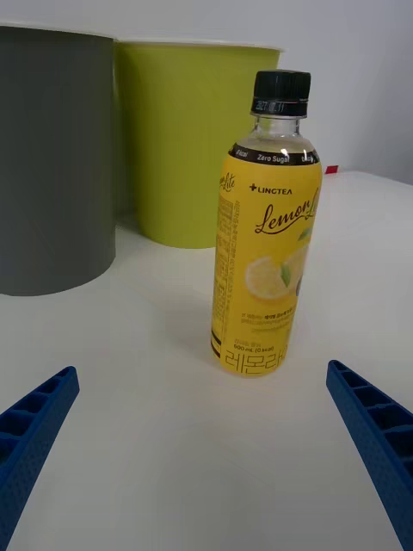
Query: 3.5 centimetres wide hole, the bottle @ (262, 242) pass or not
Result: no
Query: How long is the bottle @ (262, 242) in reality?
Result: 20.3 centimetres
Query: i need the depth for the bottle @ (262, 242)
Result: 20.2 centimetres
